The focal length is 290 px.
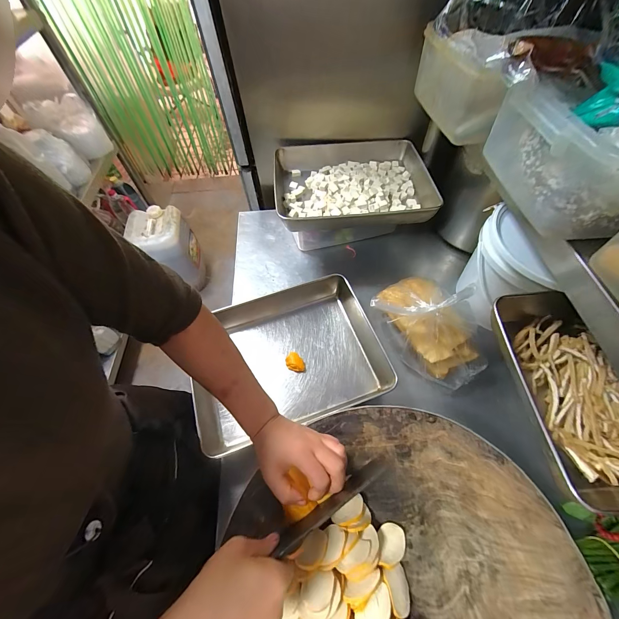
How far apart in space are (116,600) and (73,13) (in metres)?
2.42

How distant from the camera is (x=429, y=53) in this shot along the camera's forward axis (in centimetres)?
48.5

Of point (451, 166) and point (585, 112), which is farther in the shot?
point (451, 166)

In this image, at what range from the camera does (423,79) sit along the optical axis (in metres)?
0.51

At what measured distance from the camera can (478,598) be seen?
0.35 meters

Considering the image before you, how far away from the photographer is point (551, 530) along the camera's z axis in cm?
37.6

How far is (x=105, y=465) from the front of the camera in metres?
0.23

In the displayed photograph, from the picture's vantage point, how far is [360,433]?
0.45 metres

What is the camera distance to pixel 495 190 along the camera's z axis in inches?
24.42

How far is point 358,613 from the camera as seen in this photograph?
324 mm

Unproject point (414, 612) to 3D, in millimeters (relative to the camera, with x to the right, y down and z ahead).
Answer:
(125, 359, 342)

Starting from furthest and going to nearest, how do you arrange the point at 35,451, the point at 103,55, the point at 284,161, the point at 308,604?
the point at 103,55 > the point at 284,161 > the point at 308,604 > the point at 35,451

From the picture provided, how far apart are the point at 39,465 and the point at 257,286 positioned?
542 mm

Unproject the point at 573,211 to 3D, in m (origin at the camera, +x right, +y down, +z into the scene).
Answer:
(0.297, -0.109, 0.324)

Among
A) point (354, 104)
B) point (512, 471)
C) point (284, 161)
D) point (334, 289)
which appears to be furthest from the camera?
point (354, 104)

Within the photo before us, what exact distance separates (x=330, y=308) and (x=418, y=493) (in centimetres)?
37.4

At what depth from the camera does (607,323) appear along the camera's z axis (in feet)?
1.66

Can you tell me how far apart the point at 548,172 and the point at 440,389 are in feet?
1.26

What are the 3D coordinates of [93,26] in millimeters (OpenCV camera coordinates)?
(-1153, -1506, 1537)

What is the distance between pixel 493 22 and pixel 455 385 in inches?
21.45

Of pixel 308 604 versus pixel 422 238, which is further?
pixel 422 238

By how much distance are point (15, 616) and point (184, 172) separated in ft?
7.46

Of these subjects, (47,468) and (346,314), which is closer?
(47,468)
